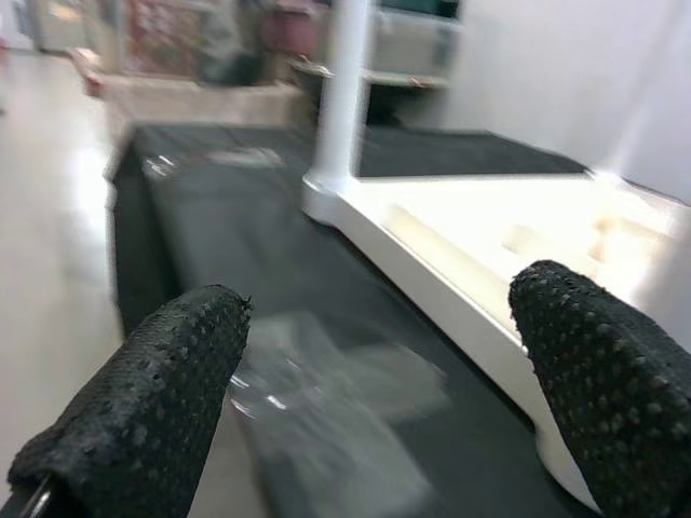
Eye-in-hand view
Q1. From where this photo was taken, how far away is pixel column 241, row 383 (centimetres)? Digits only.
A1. 24.5

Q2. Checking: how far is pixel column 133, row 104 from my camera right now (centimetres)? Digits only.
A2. 110.2

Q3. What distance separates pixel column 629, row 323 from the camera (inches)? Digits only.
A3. 2.8

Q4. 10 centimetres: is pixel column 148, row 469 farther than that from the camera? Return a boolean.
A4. False

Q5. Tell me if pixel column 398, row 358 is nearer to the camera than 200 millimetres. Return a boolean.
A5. False

